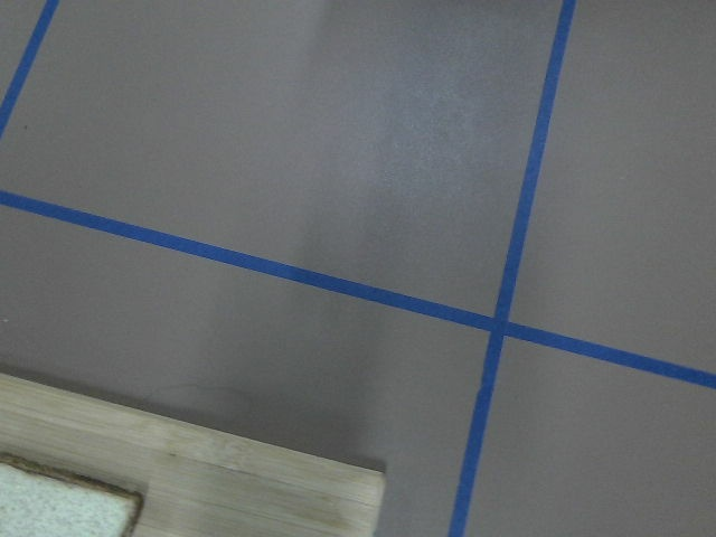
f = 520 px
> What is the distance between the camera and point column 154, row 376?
The camera sees point column 154, row 376 at a depth of 36.6 cm.
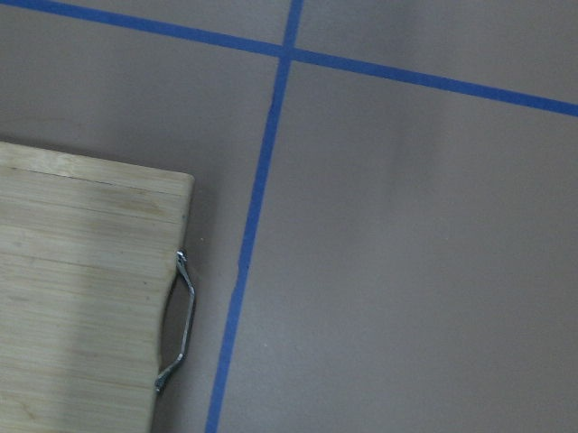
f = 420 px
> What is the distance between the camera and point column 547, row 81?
The camera sees point column 547, row 81 at a depth of 36.4 cm.
